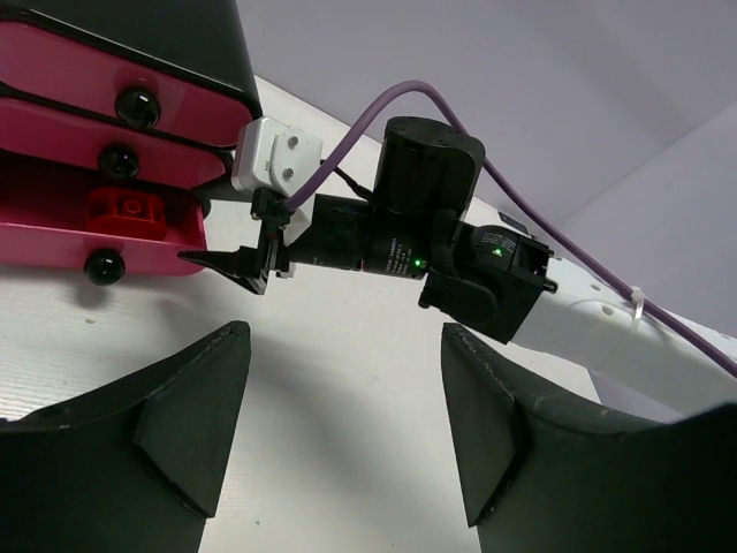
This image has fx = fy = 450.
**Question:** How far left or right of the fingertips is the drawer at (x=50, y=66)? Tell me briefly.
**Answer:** Roughly 7.7 inches left for the drawer at (x=50, y=66).

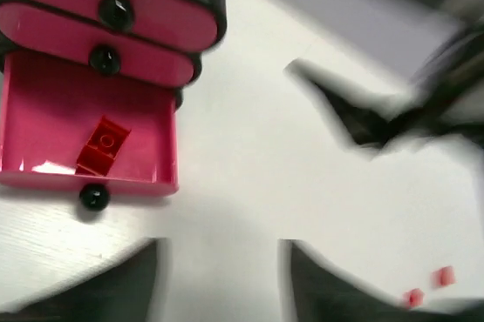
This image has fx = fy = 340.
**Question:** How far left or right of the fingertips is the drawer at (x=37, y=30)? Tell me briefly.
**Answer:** Roughly 6.7 inches left for the drawer at (x=37, y=30).

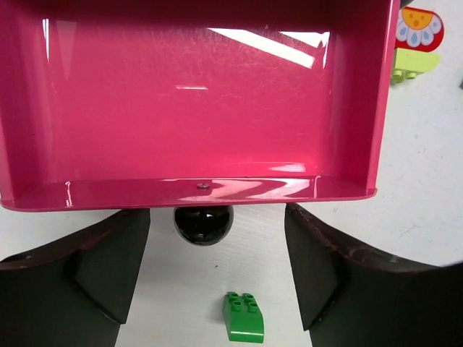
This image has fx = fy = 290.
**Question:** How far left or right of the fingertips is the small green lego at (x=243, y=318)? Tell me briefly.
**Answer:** Roughly 0.8 inches right for the small green lego at (x=243, y=318).

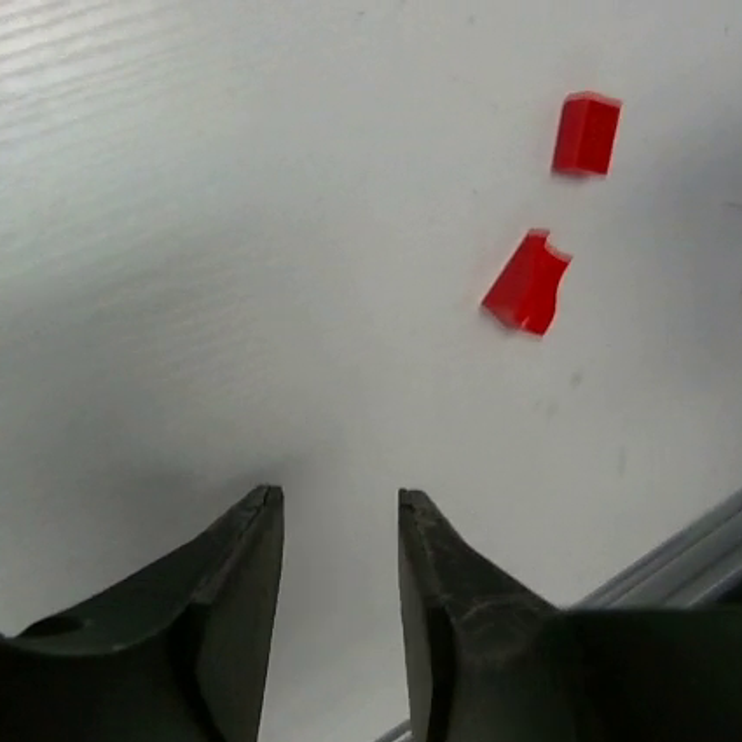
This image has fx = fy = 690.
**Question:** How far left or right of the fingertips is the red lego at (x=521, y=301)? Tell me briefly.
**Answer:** Roughly 2.3 inches right for the red lego at (x=521, y=301).

